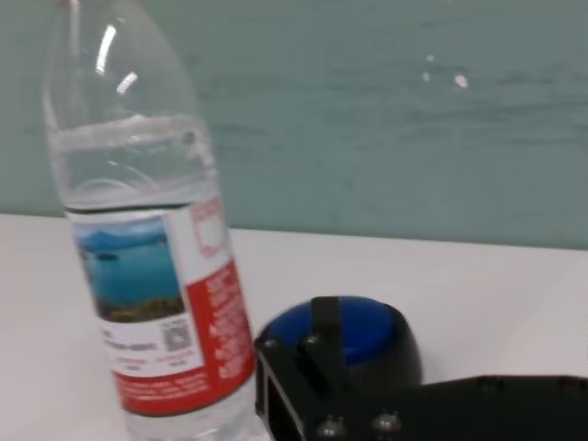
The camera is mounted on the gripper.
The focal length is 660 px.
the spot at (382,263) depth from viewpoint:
20 inches.
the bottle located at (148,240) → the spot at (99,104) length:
2 inches.
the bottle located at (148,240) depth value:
10 inches.
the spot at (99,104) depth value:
10 inches.
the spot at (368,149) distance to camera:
21 inches.
